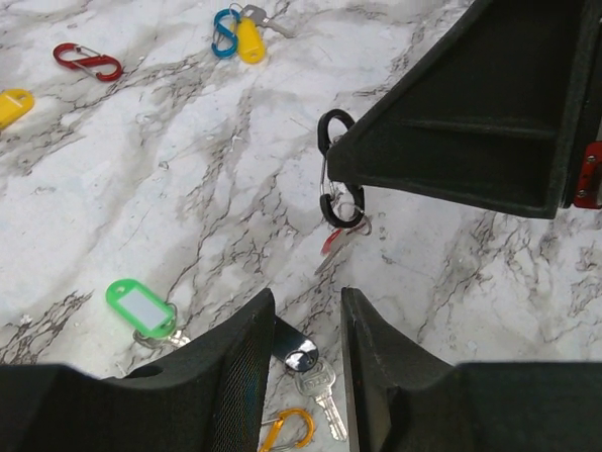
The red clip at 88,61 must be brought in line with the gripper. Does it move left or right in the image?
Right

Is the straight-line distance from the robot's fingertips to the silver key at 315,383 more than 25 centimeters? (Y/N)
N

Toward the silver key at 315,383, does the green-tagged key at 148,313 need to move up or down in the image?
Down

Horizontally, does moving the gripper right lead toward the yellow key tag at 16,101? (Y/N)
N

